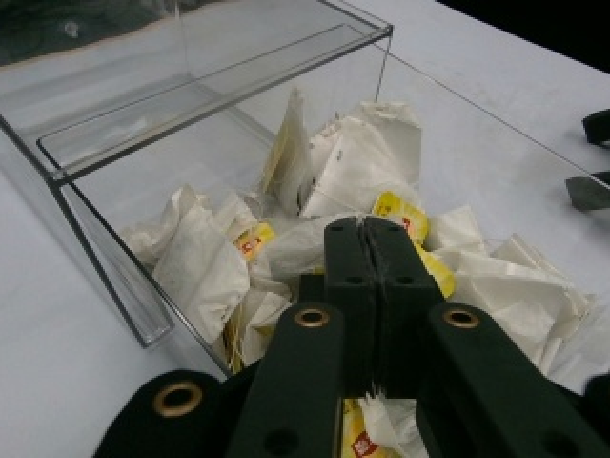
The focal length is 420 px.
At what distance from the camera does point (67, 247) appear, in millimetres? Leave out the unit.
230
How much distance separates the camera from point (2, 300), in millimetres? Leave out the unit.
211
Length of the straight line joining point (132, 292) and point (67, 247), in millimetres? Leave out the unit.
92
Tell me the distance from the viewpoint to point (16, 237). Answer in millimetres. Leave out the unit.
235
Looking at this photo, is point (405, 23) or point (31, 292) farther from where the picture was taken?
point (405, 23)
